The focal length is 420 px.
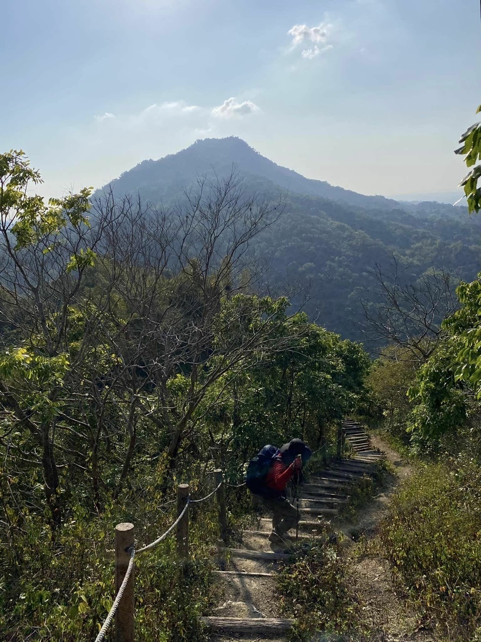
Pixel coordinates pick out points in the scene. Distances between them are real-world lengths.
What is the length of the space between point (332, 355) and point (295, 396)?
2.35 m

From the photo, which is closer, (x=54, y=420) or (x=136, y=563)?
(x=136, y=563)

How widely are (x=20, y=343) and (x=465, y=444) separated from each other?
7912 mm

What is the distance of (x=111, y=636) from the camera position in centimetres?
279

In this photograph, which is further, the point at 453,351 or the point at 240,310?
the point at 240,310

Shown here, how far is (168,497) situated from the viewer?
570cm

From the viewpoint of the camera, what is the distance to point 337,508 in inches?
295

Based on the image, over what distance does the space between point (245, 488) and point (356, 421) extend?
12.1 metres

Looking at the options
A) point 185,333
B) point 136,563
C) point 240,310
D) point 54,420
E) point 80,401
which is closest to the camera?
point 136,563

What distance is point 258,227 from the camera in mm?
8250

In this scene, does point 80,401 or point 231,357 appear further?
point 231,357

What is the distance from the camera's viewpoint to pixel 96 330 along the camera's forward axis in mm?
7195

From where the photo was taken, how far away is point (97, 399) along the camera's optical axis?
555 cm

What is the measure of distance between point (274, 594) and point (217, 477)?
1.70 metres

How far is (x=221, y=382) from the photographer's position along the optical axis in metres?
8.78

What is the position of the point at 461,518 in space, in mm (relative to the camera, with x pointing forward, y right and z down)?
(4922, 2575, 2305)

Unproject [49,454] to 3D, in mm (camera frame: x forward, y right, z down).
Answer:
(4914, -2228, 1557)

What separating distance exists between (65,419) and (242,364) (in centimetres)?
336

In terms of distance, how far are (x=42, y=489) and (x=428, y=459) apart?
7.43 meters

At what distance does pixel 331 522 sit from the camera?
22.1 feet

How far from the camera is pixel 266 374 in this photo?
9703mm

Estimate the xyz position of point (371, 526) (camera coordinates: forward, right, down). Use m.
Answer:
(6.69, 2.08, 3.25)

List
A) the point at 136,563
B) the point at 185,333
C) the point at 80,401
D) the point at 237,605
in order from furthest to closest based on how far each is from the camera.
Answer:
the point at 185,333 → the point at 80,401 → the point at 237,605 → the point at 136,563
